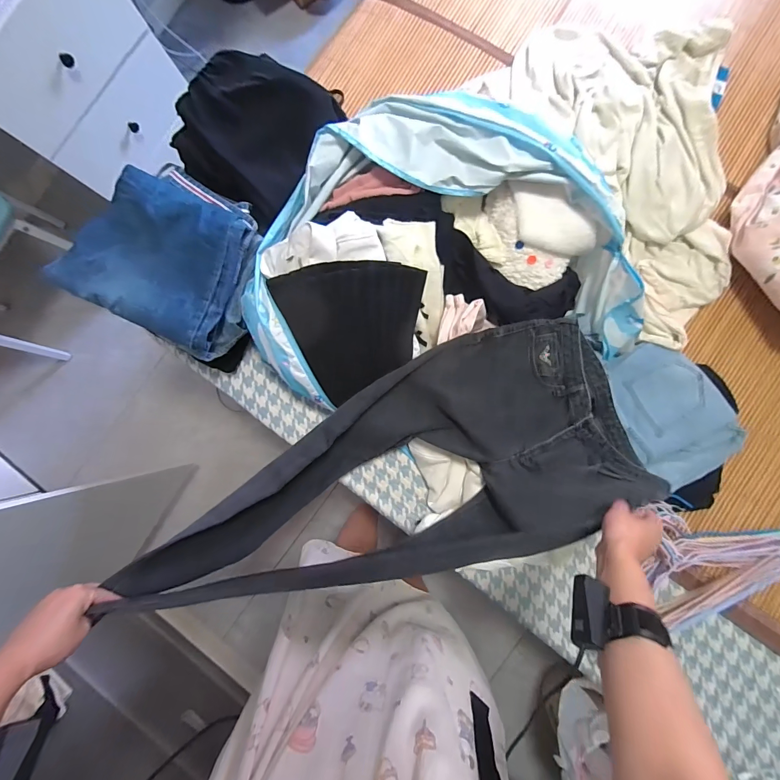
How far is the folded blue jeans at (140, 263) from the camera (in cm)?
64.6
